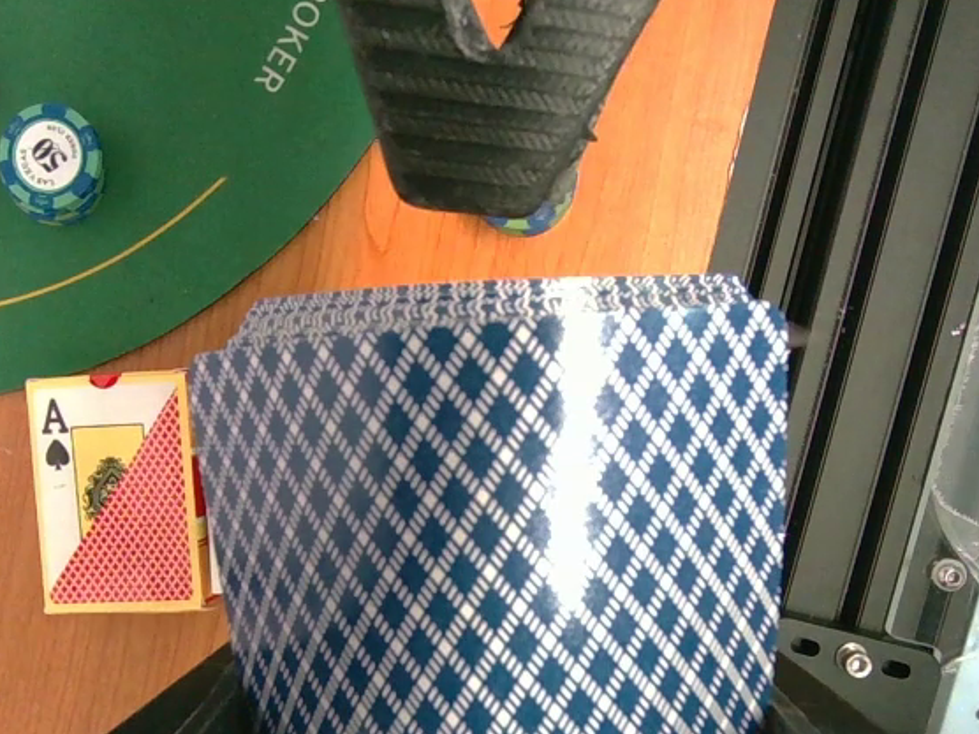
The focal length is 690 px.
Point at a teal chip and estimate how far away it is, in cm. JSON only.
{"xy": [48, 162], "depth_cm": 26.1}
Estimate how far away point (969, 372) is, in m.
0.260
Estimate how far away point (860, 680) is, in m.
0.261
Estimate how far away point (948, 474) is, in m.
0.262
